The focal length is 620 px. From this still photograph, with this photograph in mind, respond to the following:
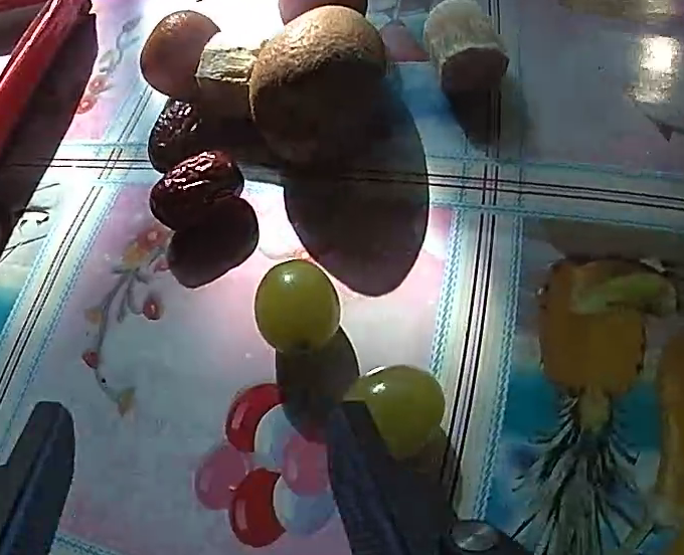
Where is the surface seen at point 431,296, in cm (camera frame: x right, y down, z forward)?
(2.6, 0.5, 18.2)

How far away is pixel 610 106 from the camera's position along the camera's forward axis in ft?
0.687

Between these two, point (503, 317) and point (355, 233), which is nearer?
point (503, 317)

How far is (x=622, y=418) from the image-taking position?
0.154m

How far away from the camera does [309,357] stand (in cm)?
17.7

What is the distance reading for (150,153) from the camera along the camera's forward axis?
0.216 meters

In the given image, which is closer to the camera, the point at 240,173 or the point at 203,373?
the point at 203,373

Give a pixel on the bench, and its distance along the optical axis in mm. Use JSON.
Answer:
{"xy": [657, 83], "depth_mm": 211}

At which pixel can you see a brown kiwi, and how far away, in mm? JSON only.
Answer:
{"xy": [317, 78], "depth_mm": 181}

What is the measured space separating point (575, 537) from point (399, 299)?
0.279 feet

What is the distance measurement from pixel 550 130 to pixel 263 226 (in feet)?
0.353

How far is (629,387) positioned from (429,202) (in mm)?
86

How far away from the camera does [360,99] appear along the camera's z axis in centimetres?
19.2

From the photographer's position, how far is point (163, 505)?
15.8cm

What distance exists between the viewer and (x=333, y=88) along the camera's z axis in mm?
183

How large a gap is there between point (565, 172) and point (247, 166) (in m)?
0.112

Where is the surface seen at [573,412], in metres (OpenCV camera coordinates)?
(0.064, 0.036, 0.157)

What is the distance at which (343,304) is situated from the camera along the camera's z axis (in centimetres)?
18.5

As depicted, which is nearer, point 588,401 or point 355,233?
point 588,401
